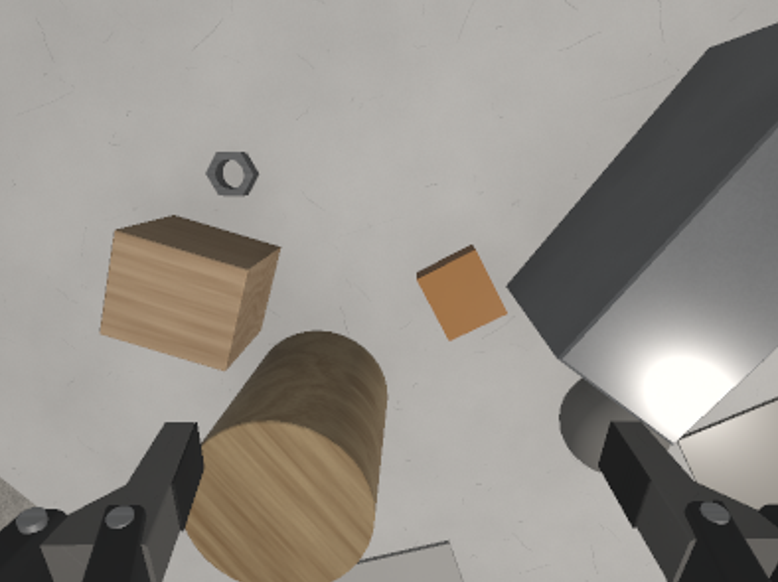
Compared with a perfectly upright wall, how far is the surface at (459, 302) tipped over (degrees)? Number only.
90
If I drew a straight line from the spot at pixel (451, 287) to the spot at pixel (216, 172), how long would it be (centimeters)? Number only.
9.9
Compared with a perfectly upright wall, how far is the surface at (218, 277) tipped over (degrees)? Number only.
90
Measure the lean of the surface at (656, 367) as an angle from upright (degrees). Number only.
90
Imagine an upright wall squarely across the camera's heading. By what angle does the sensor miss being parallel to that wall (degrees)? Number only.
76
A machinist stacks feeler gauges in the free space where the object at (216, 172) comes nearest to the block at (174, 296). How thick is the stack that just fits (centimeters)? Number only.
1.4
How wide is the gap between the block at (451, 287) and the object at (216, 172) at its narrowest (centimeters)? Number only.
7.3
